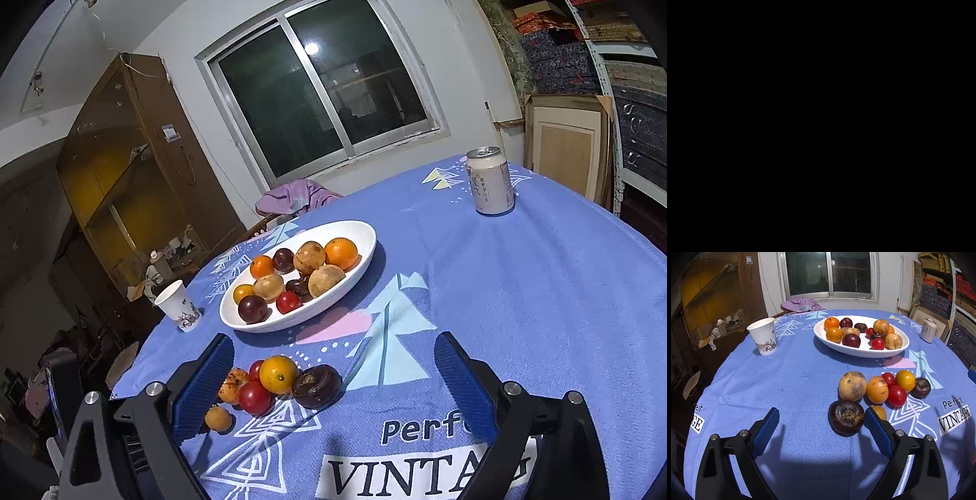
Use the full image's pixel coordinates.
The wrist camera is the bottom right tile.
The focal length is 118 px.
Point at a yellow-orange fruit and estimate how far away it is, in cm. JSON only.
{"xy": [904, 380], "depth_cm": 14.6}
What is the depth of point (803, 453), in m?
0.116
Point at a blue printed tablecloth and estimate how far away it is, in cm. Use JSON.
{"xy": [795, 376], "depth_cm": 21.3}
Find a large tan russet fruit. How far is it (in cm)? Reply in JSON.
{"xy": [852, 385], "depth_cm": 14.8}
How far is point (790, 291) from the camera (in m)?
1.166
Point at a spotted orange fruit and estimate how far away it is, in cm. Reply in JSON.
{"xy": [877, 389], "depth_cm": 13.9}
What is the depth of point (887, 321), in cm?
23.5
